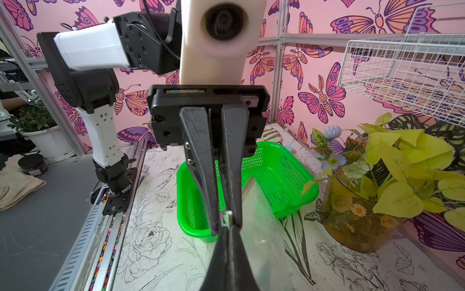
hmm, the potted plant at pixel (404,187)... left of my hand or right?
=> Right.
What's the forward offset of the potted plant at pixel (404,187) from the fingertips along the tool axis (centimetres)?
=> 12.2cm.
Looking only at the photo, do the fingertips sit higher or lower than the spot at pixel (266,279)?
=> Higher.
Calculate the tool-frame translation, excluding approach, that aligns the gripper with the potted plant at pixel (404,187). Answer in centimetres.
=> 25.0cm to the right / 6.9cm down.
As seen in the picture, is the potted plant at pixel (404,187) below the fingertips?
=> No.
